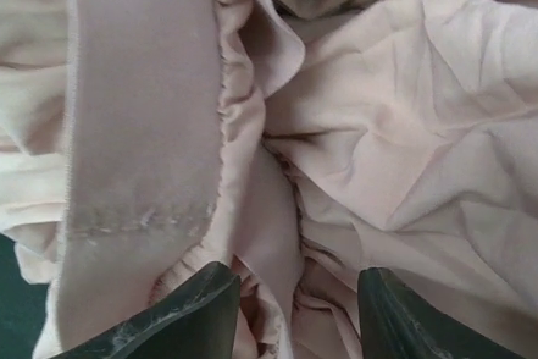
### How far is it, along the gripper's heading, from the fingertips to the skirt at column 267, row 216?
2.1 centimeters

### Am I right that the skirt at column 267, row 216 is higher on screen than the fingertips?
yes

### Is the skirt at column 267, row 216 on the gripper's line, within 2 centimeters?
yes

